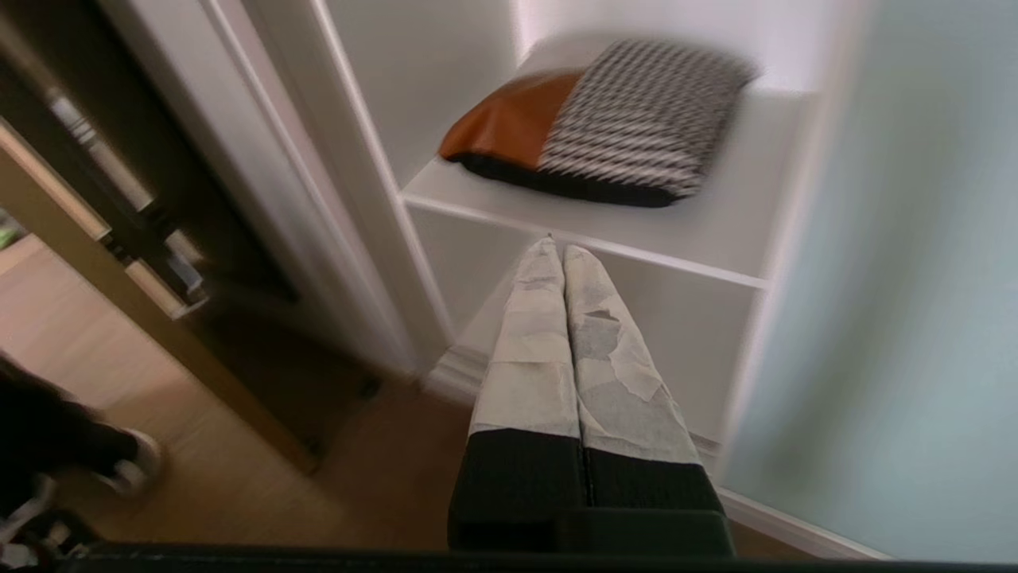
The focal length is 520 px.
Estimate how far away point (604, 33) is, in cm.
94.7
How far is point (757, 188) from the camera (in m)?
0.76
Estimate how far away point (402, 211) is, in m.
0.90
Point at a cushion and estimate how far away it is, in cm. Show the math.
Pixel: (602, 134)
Endpoints: (488, 97), (721, 137)
Apparent size = √((721 − 488)² + (137 − 97)²) = 236 px
Actual size ≈ 35.0 cm
Distance from the camera = focal length × actual size / apparent size = 520 × 35.0 / 236 = 77.1 cm
